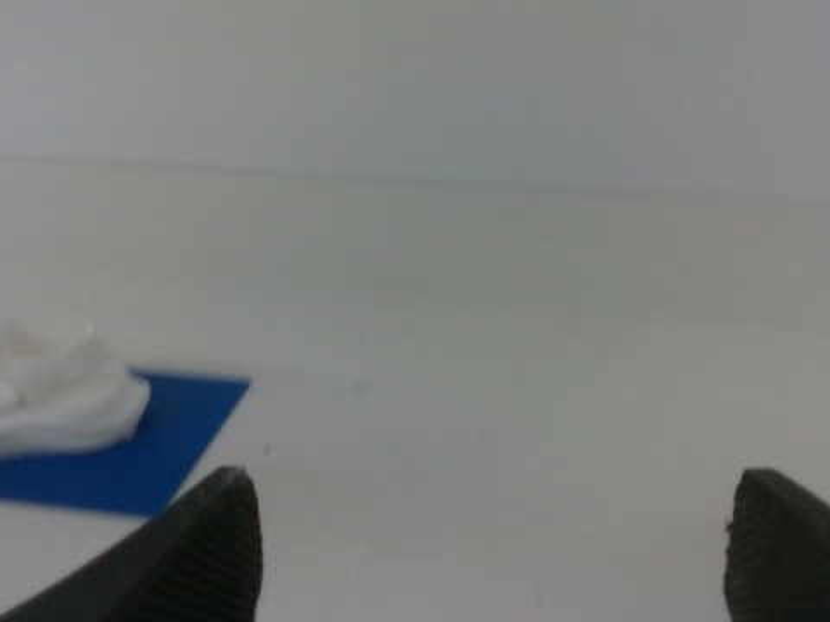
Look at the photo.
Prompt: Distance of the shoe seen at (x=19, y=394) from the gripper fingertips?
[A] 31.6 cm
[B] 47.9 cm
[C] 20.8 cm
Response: [A] 31.6 cm

